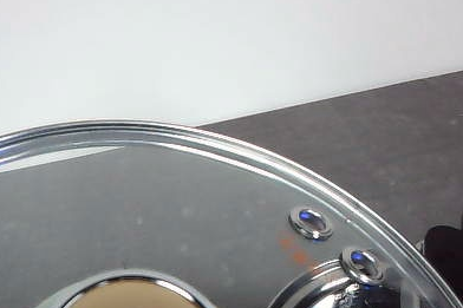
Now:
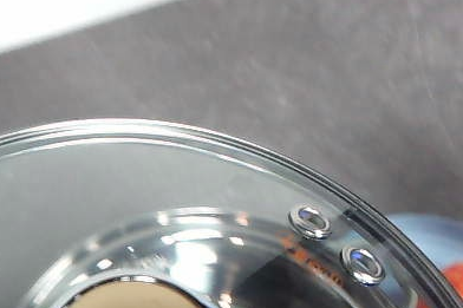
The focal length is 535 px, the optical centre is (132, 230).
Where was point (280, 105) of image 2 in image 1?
out of view
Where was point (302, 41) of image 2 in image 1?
out of view
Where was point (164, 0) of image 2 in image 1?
[411, 81]
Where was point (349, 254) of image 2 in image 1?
moved
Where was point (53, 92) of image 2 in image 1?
[295, 151]
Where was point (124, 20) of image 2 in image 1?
[368, 96]
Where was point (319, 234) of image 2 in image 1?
moved
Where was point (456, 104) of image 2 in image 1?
out of view
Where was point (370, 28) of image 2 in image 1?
out of view
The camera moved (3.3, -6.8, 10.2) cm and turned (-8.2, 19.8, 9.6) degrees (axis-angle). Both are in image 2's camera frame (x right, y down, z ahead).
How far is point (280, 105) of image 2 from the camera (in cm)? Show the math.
In image 1: out of view, so can't triangulate
Estimated depth ≈ 66.7 cm
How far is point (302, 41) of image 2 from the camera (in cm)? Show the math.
In image 1: out of view, so can't triangulate
Estimated depth ≈ 75.5 cm
